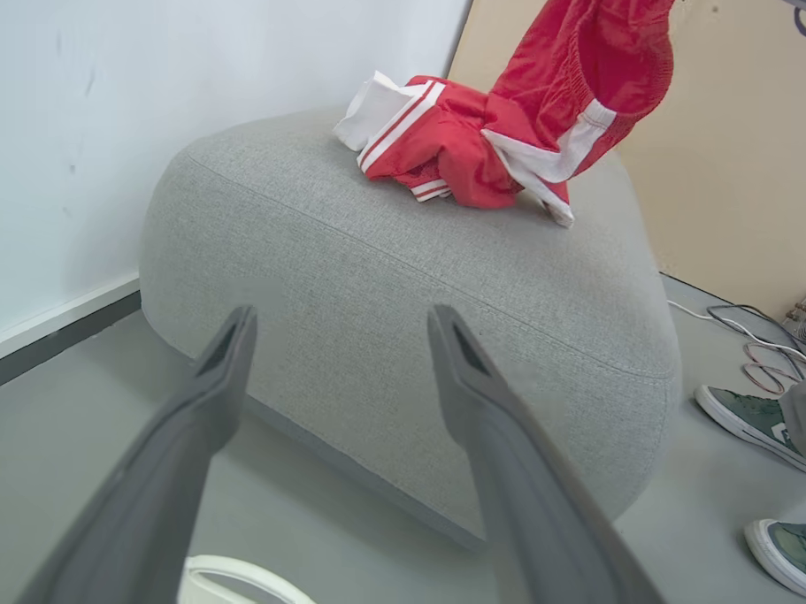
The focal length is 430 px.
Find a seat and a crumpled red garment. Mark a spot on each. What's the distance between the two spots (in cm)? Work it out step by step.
Seat: pixel (391, 278), depth: about 36.2 cm
Crumpled red garment: pixel (426, 140), depth: about 36.7 cm
Difference across the image: about 12.3 cm
Depth difference = 36.7 - 36.2 = 0.5 cm
Straight-line distance = sqrt(difference across the image^2 + depth difference^2) = sqrt(12.3^2 + 0.5^2) = 12.3 cm
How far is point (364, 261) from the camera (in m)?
0.368
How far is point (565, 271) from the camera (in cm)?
37.3
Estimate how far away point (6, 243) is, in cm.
43.9
